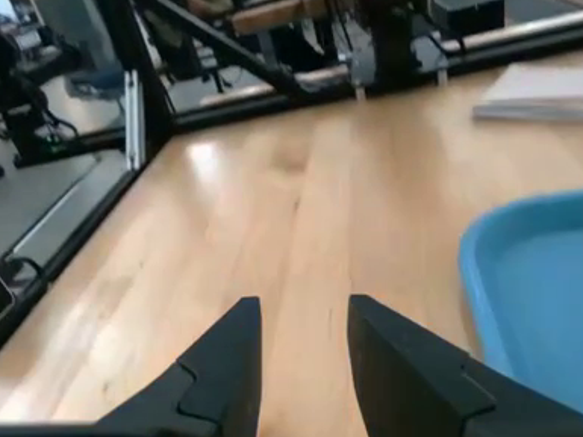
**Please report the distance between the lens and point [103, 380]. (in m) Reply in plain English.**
Along the camera's viewing axis, point [103, 380] is 0.309 meters out.

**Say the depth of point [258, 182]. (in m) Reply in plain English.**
In camera coordinates, point [258, 182] has a depth of 0.524 meters.

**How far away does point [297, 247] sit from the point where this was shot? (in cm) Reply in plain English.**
From the viewpoint of this photo, point [297, 247] is 39.5 centimeters away.

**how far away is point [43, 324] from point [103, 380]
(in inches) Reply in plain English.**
The 3D distance between point [103, 380] and point [43, 324] comes to 4.5 inches.

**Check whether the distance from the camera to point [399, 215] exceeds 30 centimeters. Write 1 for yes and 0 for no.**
1

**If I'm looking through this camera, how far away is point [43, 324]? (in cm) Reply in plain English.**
The camera is separated from point [43, 324] by 38.7 centimeters.

